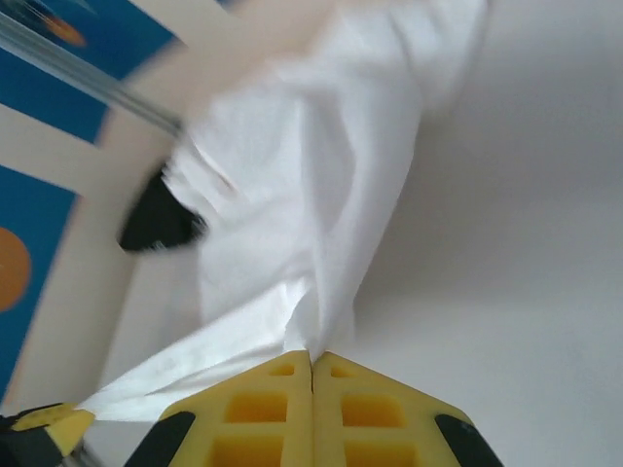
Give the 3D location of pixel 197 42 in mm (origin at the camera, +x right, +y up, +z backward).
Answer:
(-192, 327, -649)

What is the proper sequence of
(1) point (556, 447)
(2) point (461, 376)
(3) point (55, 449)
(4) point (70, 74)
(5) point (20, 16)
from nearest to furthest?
(1) point (556, 447)
(2) point (461, 376)
(3) point (55, 449)
(5) point (20, 16)
(4) point (70, 74)

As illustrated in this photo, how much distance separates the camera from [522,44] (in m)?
0.35

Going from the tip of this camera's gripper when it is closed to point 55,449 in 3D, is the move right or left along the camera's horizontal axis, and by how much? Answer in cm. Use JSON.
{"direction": "left", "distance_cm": 24.0}

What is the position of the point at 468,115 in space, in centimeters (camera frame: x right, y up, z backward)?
(15.5, 11.5, -37.0)

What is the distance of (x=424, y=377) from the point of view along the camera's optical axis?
31.8cm

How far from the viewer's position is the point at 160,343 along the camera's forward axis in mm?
623

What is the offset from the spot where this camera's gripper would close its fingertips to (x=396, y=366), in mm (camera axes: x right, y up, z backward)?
(76, -84, -244)

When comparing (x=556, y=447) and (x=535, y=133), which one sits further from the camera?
(x=535, y=133)

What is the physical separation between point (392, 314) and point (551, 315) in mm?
129

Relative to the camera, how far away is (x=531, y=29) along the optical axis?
35.2 cm

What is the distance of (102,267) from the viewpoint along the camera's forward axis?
798mm

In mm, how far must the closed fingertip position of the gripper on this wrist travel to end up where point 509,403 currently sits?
244

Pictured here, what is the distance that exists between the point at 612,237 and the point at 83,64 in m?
0.90

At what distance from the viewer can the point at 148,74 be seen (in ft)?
2.51

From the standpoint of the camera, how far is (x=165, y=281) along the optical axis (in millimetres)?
676

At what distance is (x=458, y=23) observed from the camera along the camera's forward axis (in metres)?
0.41

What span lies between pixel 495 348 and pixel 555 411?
5.3 centimetres

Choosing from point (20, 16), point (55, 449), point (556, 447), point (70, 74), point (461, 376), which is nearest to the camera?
point (556, 447)

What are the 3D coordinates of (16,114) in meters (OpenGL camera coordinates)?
(-0.547, 0.223, -0.706)

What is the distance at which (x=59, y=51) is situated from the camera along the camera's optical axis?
736 millimetres

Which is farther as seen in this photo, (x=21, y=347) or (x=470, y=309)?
(x=21, y=347)

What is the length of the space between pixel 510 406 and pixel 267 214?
352mm

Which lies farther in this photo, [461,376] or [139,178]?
[139,178]

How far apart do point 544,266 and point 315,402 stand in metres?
0.28

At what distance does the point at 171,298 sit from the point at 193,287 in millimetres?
63

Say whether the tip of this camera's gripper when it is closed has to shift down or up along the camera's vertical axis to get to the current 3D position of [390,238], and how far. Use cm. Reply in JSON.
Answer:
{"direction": "up", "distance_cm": 2.8}
